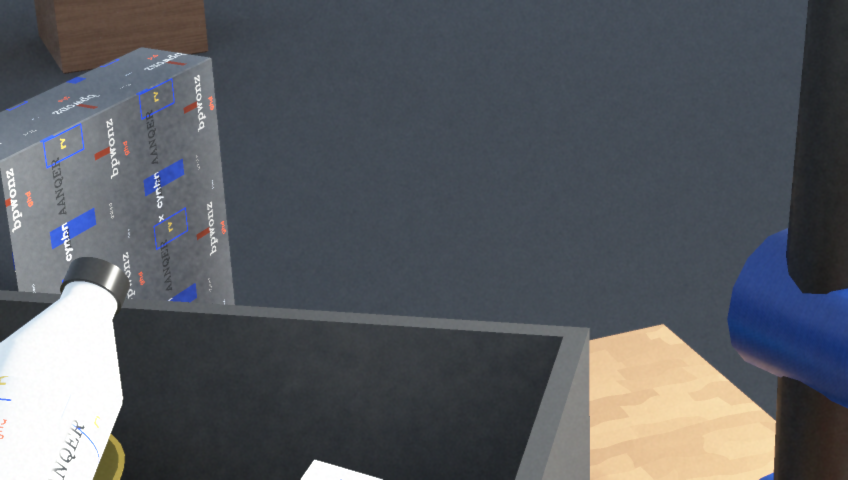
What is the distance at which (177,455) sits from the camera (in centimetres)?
95.8

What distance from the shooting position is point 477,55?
3.977 meters

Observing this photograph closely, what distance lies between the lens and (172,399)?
0.944 meters

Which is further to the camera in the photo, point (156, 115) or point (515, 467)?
point (156, 115)

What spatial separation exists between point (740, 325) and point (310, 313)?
0.257 meters

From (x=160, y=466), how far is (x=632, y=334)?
1.626 feet

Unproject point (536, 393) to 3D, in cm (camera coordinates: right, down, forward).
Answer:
(5.6, 7.7, 89.3)

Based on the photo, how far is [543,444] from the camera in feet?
2.570

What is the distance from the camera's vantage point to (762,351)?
3.306ft

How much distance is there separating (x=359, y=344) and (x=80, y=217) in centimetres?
20.9

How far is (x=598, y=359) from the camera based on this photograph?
1320 mm

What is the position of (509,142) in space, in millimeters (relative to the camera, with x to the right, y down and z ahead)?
(166, -189, 3476)

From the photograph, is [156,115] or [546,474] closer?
[546,474]

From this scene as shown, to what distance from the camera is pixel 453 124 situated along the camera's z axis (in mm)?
3581

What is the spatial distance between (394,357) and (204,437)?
0.395 feet

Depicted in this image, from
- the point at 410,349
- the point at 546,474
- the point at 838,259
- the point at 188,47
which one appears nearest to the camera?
the point at 546,474

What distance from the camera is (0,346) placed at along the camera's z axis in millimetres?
796

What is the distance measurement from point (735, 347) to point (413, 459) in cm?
21.7

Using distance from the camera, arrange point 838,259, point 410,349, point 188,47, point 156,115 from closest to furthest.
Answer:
point 410,349 < point 838,259 < point 156,115 < point 188,47

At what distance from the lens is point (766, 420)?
1229 mm

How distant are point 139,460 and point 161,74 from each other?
244 millimetres

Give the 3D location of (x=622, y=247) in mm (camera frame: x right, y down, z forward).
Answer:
(333, 13, 3004)

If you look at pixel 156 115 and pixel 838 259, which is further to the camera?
pixel 156 115
